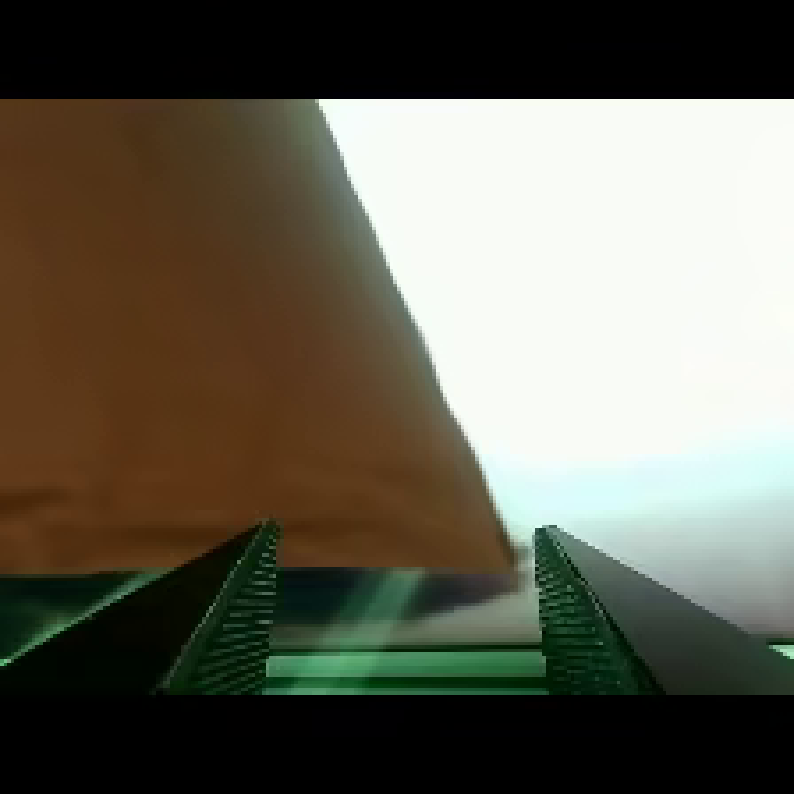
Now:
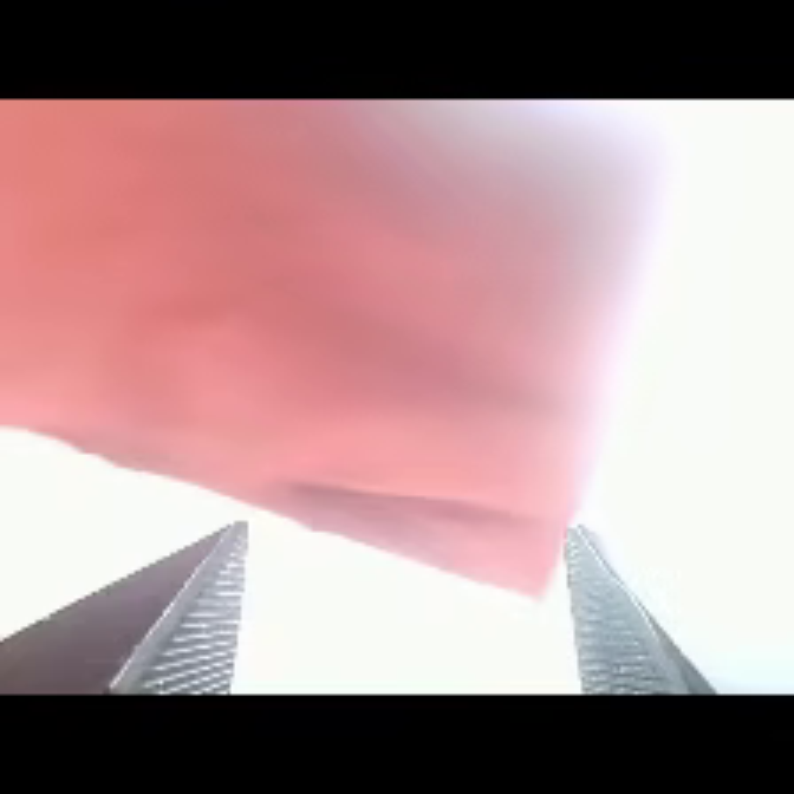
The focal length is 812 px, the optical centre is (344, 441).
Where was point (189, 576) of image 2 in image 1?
on the gripper
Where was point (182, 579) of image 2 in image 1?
on the gripper
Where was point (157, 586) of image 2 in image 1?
on the gripper
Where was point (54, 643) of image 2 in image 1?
on the gripper
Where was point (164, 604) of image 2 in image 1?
on the gripper
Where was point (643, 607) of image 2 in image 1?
on the gripper
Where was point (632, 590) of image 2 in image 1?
on the gripper
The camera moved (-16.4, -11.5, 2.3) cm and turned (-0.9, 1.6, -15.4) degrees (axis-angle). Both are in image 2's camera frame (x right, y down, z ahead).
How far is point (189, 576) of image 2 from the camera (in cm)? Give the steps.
In image 1: it moves with the camera, so can't triangulate
Depth by eye ~ 14.3 cm
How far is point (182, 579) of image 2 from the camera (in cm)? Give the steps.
In image 1: it moves with the camera, so can't triangulate
Depth by eye ~ 14.1 cm
